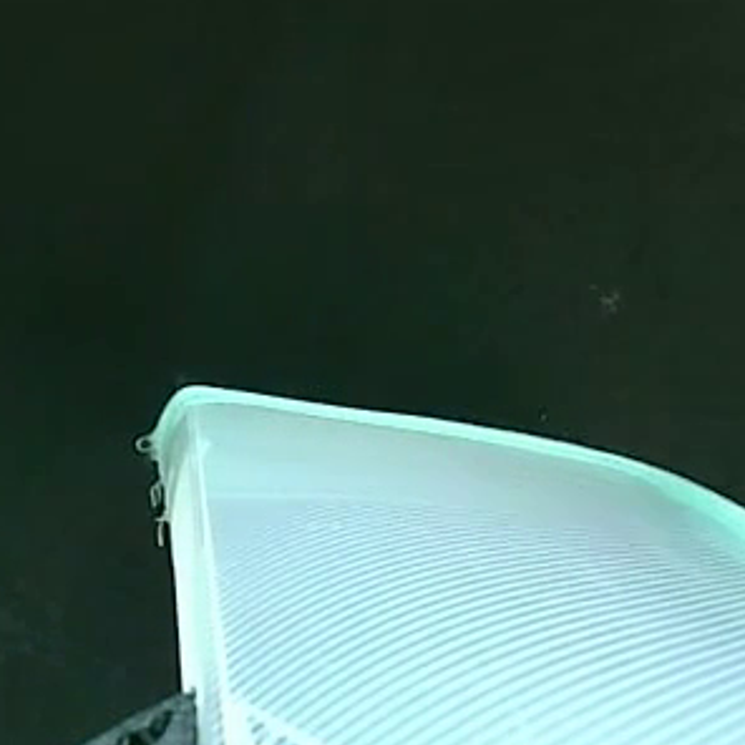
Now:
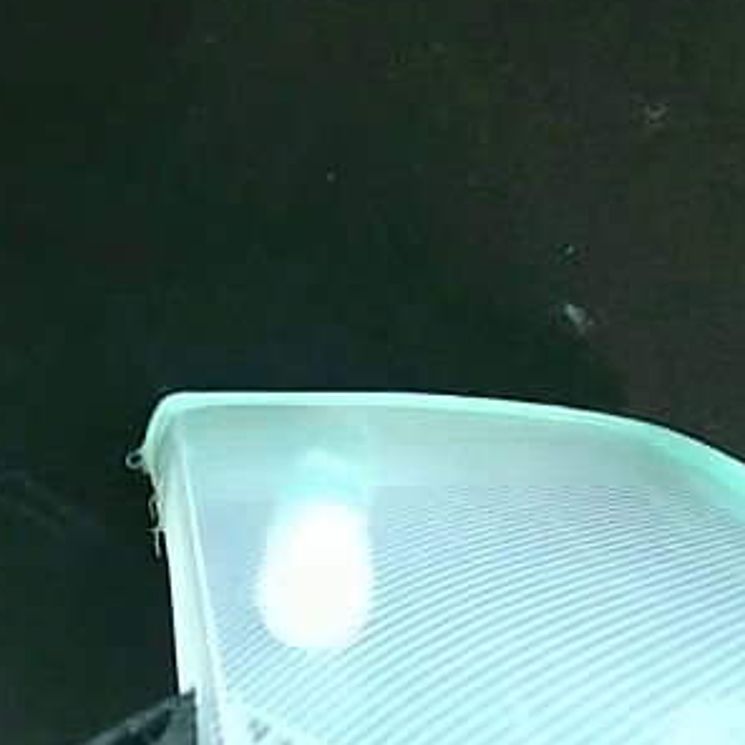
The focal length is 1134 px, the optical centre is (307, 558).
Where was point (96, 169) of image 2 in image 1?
[124, 362]
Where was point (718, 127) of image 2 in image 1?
[666, 310]
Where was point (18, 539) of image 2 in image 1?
[53, 689]
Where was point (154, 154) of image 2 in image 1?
[175, 348]
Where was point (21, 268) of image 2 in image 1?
[58, 447]
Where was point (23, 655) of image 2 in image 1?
out of view
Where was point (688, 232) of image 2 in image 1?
[647, 400]
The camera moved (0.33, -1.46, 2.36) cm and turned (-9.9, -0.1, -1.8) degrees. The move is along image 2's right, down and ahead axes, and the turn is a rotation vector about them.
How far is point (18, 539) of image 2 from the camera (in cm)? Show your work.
Match in image 1: (53, 689)
Lens distortion: small
With the camera's turn undone = (53, 689) rotated by (9.9, 0.1, 1.8) degrees = (55, 484)
Disparity in y = 484 - 539 = -55 px
Pixels from centre = 484 - 558 = -74 px
Depth = (focal length · move down - pixels from centre · move ahead) / disparity = (1134 · (-1.46) - (-74) · 2.36) / (-55) = (-1655.64 - (-174.64)) / (-55) = -1481 / (-55) = 26.9 cm
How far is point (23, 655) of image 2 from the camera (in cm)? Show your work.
Match in image 1: out of view, so can't triangulate
Depth by eye ≈ 26.9 cm
